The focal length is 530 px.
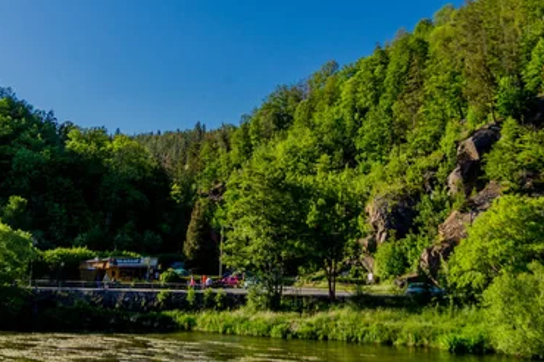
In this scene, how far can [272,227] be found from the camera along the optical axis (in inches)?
1864

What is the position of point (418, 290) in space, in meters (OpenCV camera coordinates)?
(12.90, 9.60, 46.48)

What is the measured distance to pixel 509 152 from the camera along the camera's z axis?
174 feet

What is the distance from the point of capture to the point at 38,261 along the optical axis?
64192 millimetres

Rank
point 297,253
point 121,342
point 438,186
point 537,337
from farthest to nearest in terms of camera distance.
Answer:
1. point 438,186
2. point 297,253
3. point 121,342
4. point 537,337

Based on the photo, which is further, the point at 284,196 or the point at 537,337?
the point at 284,196

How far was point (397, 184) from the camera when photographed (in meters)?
70.7

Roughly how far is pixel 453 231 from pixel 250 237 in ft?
68.2

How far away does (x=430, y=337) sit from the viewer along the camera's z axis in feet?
121

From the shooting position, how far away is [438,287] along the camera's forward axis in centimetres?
4626

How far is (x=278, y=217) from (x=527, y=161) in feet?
84.7

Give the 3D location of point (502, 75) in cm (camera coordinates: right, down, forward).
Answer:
(3238, -1472, 7128)

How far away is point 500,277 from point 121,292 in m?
33.0

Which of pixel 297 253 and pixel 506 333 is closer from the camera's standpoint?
pixel 506 333

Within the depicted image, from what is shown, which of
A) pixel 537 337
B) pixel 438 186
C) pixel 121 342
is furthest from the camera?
pixel 438 186

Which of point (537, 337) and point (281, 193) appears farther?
point (281, 193)

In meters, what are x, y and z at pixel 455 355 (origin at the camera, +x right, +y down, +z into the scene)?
(11.25, 10.64, 32.49)

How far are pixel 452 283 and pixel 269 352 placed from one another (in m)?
17.3

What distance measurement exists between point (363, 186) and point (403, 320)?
1557 inches

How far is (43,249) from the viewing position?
270 ft

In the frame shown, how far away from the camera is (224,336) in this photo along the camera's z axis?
41324 millimetres

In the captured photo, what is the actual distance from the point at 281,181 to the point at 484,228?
18687 millimetres

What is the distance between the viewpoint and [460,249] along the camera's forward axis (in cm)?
4015
